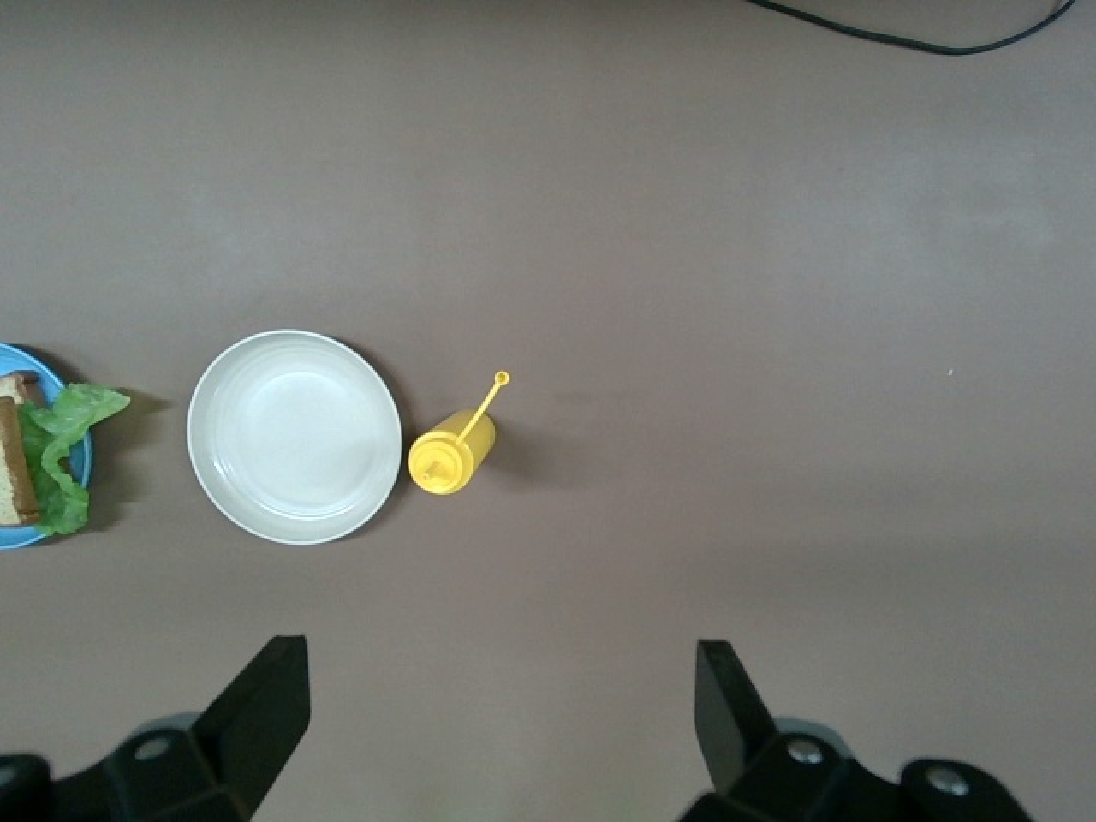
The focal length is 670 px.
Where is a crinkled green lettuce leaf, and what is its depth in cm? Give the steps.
Location: (55, 428)
Opposite edges: (39, 503), (82, 384)
Apparent span = sqrt((82 - 39)^2 + (503 - 384)^2) = 127 px
Real span: about 11.9 cm
Depth = focal length * real span / apparent span = 670 * 11.9 / 127 = 62.8 cm
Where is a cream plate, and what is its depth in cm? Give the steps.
Location: (295, 440)
Opposite edges: (187, 437), (401, 437)
Apparent span = 401 - 187 = 214 px
Real span: about 19.8 cm
Depth = focal length * real span / apparent span = 670 * 19.8 / 214 = 62.0 cm
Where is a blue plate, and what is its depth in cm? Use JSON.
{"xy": [12, 358], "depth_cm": 61.0}
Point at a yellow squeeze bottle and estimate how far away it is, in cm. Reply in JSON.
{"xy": [447, 454], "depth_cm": 46.8}
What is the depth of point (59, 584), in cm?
65.1
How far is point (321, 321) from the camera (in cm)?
60.6
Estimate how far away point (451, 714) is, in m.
0.654
